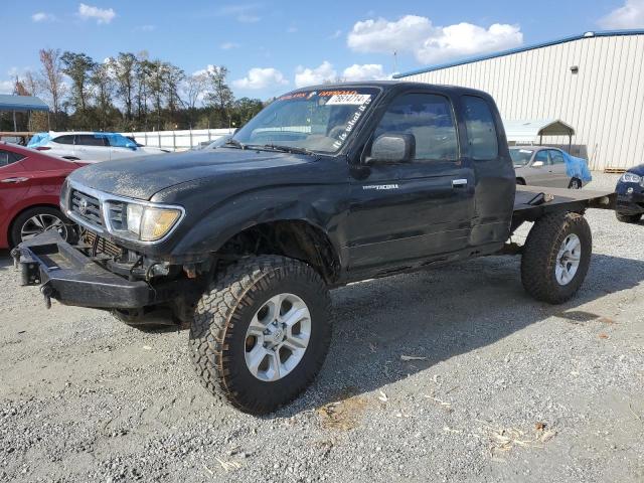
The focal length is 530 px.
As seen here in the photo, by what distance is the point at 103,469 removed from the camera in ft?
8.63

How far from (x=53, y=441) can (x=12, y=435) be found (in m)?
0.25

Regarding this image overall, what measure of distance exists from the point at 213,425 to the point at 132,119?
6132 cm

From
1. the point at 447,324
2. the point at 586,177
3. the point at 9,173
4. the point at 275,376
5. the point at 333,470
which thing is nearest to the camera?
the point at 333,470

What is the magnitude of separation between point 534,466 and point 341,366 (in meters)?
1.48

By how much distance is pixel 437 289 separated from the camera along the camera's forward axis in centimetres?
581

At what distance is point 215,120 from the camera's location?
57562mm

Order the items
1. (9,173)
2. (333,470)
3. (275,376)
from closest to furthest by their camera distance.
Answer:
(333,470) → (275,376) → (9,173)

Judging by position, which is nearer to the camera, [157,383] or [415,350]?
[157,383]

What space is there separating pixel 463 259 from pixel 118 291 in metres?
2.90

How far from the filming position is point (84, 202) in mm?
3387

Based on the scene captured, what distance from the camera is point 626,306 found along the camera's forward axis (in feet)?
17.6

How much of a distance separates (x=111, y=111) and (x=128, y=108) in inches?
89.9

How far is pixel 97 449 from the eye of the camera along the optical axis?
280cm

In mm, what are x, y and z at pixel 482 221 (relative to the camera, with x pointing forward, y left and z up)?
(4555, -1386, 169)

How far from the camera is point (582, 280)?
560cm

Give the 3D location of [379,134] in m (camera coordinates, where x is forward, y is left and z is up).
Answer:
(3.76, -0.41, 0.76)

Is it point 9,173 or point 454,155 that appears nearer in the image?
point 454,155

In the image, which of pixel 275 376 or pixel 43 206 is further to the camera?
pixel 43 206

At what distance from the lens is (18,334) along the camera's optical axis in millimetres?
4312

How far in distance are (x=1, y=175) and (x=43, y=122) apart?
170 feet

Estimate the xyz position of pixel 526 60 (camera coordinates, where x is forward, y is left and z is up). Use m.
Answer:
(29.33, -11.39, 10.05)

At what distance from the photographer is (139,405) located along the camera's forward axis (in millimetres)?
3248
